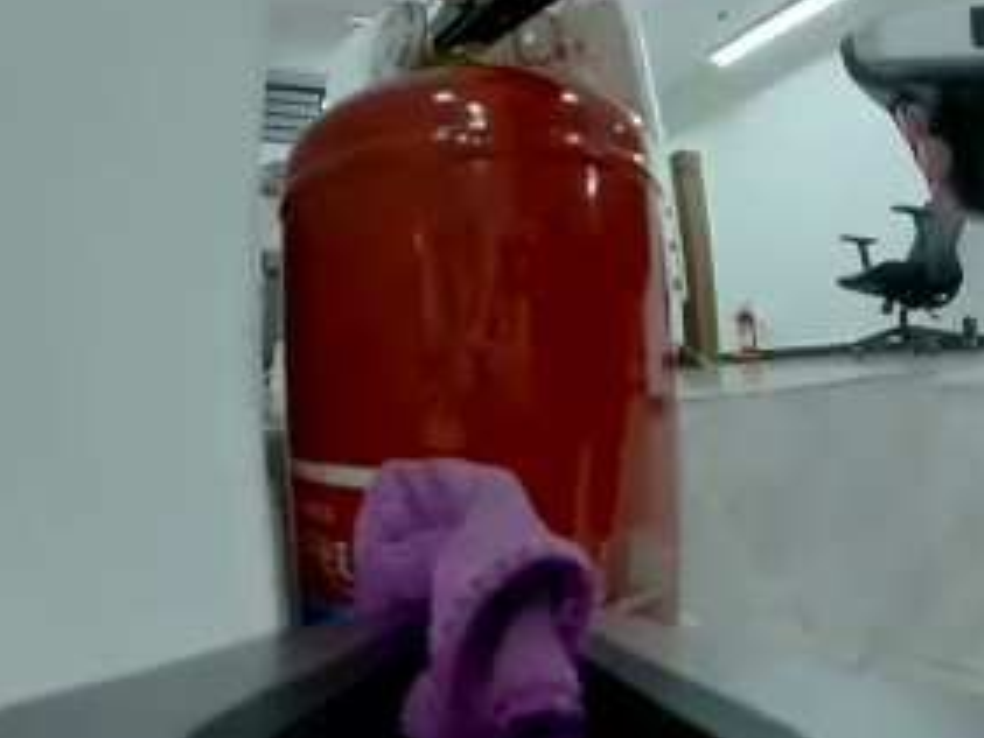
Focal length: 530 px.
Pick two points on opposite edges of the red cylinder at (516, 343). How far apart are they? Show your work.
Real span: about 10.4 cm
Endpoints: (284, 348), (669, 340)
Span in pixels = sqrt((669 - 284)^2 + (348 - 340)^2) = 385 px
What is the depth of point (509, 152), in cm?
12.1
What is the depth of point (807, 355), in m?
3.476
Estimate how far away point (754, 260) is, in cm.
376.3
